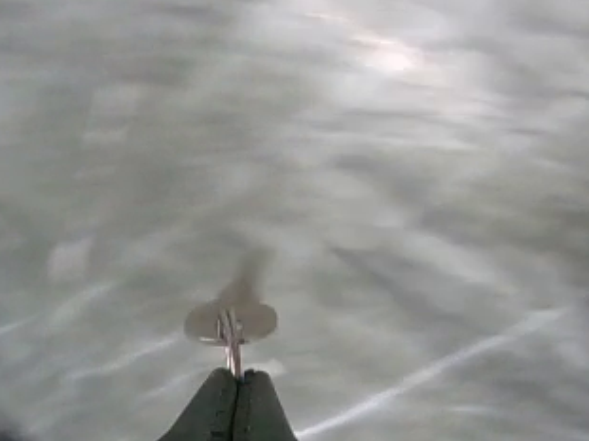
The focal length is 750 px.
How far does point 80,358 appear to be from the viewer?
289mm

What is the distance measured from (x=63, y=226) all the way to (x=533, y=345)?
0.166m

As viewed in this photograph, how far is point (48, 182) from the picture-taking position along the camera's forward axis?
0.262 metres

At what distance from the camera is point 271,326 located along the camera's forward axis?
0.233m

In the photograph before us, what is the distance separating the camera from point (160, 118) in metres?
0.227

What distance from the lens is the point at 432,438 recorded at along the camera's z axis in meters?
0.216

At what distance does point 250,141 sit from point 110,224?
6.9 centimetres

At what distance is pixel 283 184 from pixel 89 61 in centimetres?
7.4

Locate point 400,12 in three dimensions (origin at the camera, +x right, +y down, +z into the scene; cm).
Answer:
(2.5, -4.8, 18.0)

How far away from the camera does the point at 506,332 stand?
0.194 meters

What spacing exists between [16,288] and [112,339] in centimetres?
5.1

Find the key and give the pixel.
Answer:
[235, 322]

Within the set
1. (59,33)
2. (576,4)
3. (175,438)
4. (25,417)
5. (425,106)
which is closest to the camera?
(175,438)

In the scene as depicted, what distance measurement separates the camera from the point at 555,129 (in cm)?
17.2

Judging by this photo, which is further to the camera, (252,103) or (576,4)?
(252,103)

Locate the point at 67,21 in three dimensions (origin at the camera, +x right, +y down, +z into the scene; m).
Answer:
(-0.070, -0.061, 0.232)

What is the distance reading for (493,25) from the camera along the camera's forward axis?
17.1cm

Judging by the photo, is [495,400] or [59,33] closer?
[495,400]
